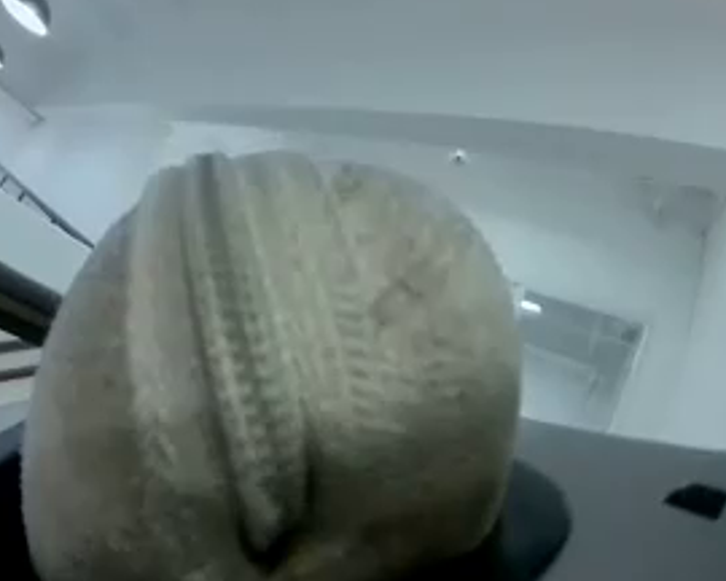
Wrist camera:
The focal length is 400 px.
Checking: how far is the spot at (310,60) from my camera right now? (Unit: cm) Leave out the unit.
197.6
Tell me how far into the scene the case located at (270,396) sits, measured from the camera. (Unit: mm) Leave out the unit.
73
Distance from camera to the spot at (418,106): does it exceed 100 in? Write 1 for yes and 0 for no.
0
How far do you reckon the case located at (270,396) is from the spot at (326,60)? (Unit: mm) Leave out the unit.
2207
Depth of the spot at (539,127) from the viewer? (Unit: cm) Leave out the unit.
138.8
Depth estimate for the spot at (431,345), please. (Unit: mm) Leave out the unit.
86
